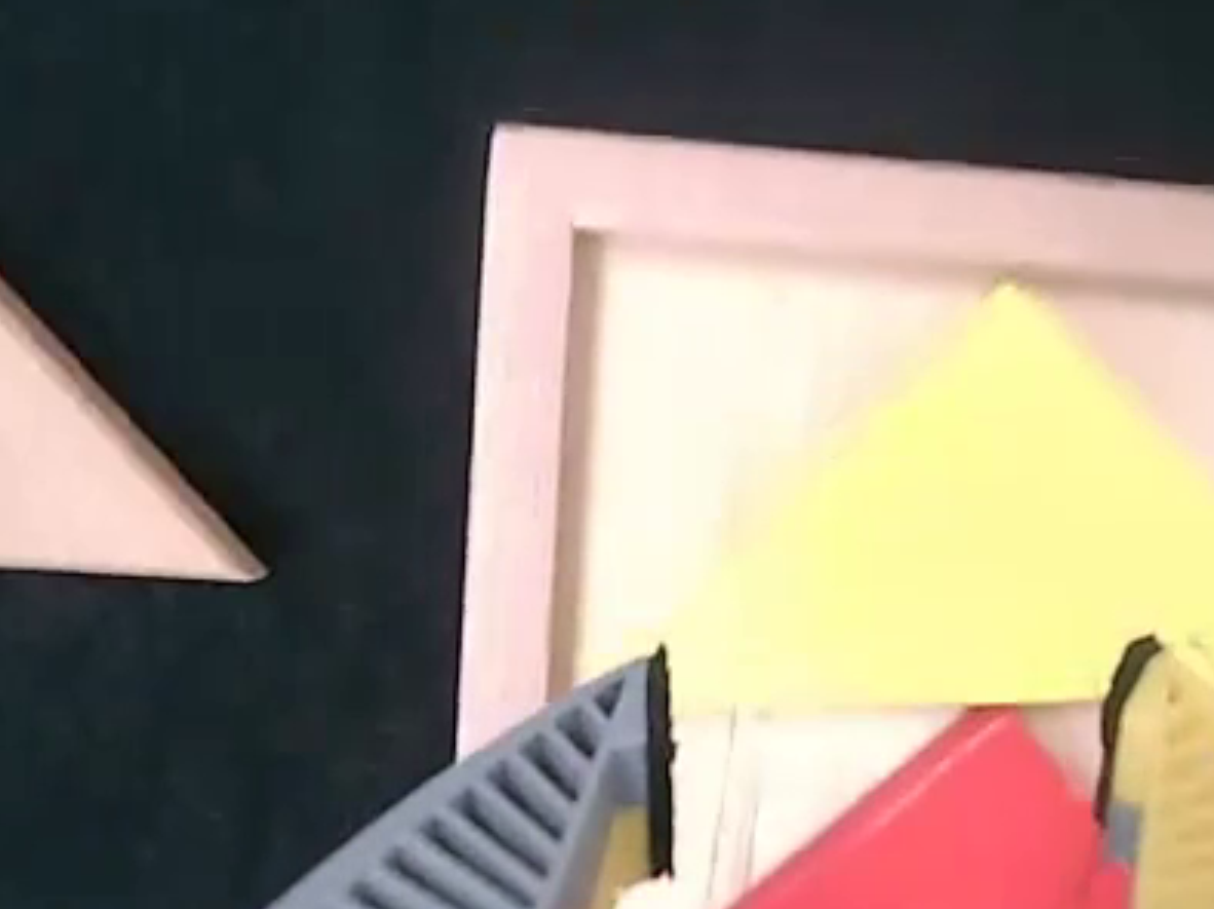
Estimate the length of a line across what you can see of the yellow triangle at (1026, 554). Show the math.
Physical size ≈ 4.7 cm
Edges: (1019, 290), (1030, 700)
Size in pixels = √((1030 − 1019)² + (700 − 290)²) = 410 px
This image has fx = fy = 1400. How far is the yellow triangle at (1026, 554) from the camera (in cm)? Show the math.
Depth = focal length × physical size ÷ size in pixels = 1400 × 4.7 ÷ 410 = 16.0 cm
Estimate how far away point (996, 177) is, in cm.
15.8
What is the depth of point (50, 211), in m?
0.152
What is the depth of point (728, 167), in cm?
15.5
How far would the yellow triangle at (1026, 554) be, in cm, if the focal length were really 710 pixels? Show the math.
Depth = focal length × physical size ÷ size in pixels = 710 × 4.7 ÷ 410 = 8.1 cm
